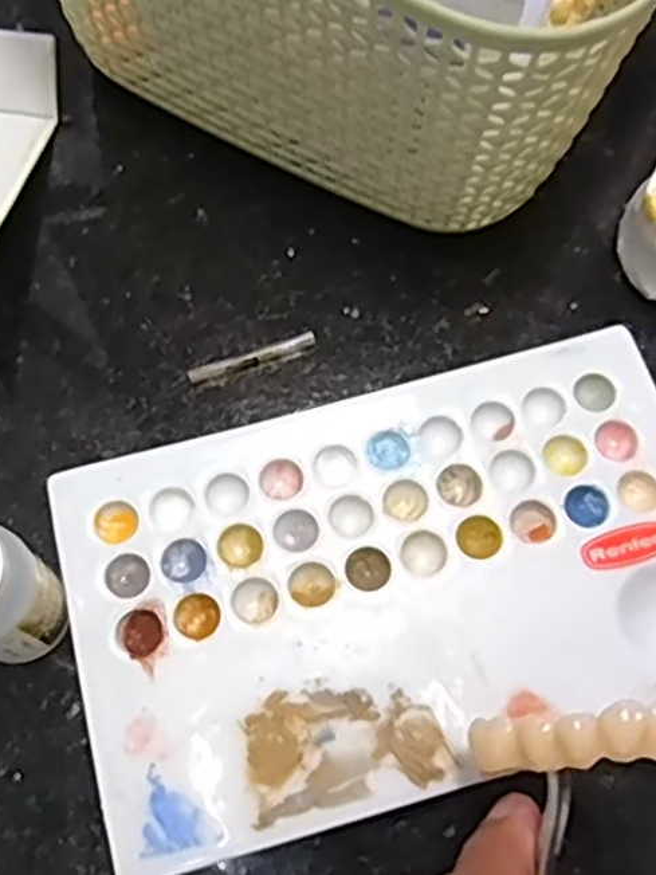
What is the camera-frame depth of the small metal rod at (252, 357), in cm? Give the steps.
Edge pixels: (188, 382), (316, 339)
Physical size across the view ≈ 3.6 cm
Size in the image = sqrt((316 - 188)^2 + (382 - 339)^2) = 135 px
Focal length ≈ 840 px
Depth = focal length * physical size / size in the image = 840 * 3.6 / 135 = 22.4 cm
